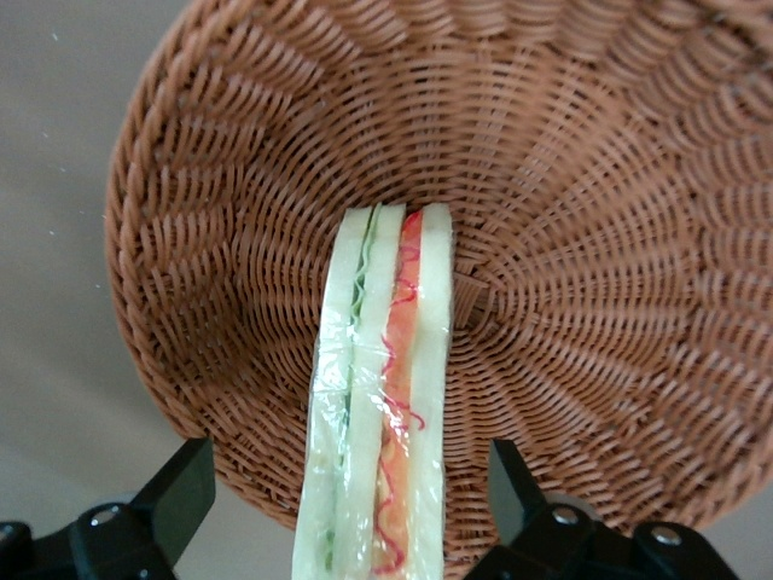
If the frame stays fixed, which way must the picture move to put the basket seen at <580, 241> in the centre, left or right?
left

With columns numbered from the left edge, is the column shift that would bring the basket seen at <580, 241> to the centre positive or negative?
negative

